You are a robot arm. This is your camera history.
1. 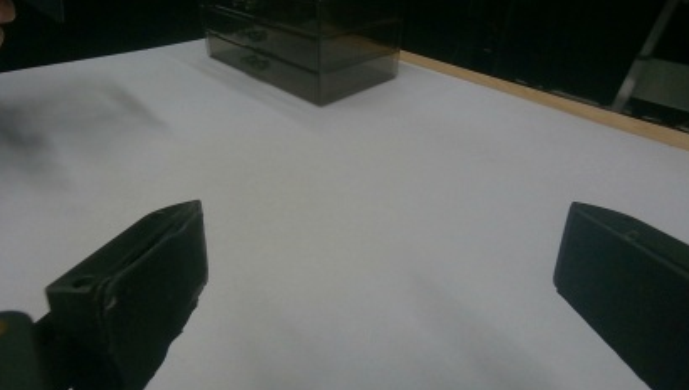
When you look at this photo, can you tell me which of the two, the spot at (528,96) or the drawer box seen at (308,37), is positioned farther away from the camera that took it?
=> The spot at (528,96).
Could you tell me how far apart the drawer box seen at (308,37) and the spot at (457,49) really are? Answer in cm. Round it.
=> 148 cm.
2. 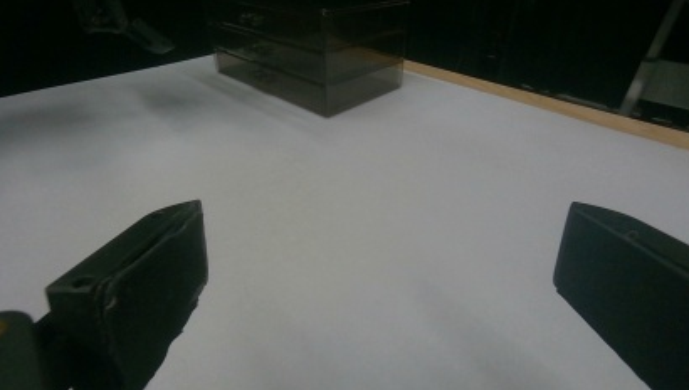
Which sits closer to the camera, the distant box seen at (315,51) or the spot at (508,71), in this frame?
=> The distant box seen at (315,51).
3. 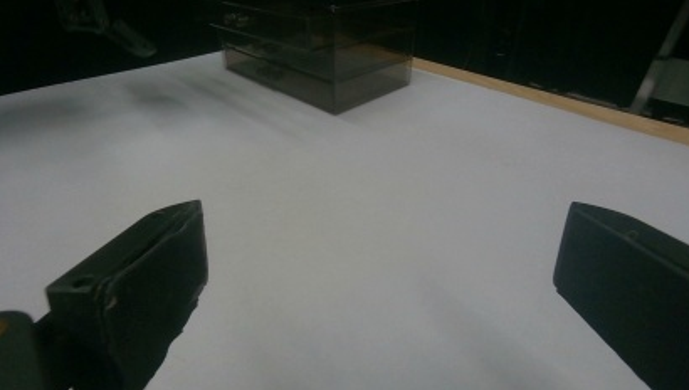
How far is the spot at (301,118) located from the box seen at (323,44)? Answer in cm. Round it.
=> 8 cm.
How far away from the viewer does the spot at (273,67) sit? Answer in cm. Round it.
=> 43 cm.
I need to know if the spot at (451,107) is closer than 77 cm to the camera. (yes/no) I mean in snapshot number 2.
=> Yes.
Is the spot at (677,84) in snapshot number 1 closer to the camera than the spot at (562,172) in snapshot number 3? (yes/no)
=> No.
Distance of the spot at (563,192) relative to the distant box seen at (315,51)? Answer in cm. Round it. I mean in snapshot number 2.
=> 26 cm.
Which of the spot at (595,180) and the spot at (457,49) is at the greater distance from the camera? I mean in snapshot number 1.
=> The spot at (457,49).
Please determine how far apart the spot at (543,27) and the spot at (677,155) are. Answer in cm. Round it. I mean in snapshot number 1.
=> 137 cm.
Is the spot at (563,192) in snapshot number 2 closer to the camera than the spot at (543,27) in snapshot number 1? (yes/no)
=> Yes.
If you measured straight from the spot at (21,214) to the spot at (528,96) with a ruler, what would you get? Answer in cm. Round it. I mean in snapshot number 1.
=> 49 cm.
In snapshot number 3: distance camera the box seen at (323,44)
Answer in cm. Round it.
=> 36 cm.
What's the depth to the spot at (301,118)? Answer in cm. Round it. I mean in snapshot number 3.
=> 39 cm.
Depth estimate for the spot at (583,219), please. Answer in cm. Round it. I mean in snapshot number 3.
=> 8 cm.
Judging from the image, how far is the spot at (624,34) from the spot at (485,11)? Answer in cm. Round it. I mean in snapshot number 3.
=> 50 cm.
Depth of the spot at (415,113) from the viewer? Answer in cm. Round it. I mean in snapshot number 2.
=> 40 cm.
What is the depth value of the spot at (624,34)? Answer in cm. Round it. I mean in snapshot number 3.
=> 132 cm.
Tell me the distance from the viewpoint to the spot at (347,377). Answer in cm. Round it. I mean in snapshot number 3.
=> 17 cm.
